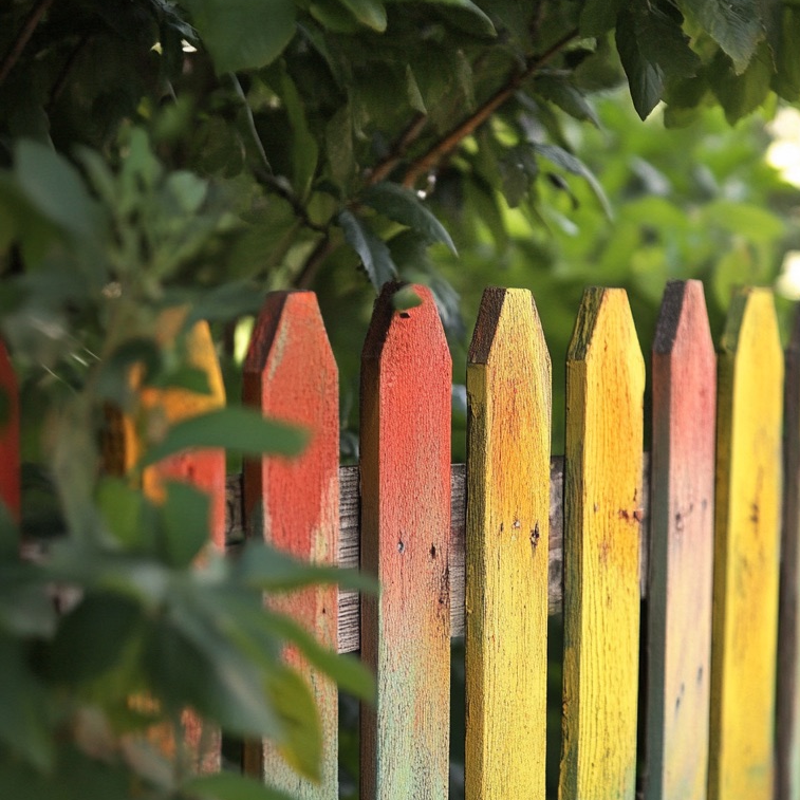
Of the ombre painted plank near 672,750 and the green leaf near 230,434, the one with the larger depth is the ombre painted plank.
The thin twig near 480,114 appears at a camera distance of 192.1 centimetres.
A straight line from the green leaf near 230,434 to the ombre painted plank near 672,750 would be 82.1 centimetres long.
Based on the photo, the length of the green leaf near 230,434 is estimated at 9.6 centimetres.
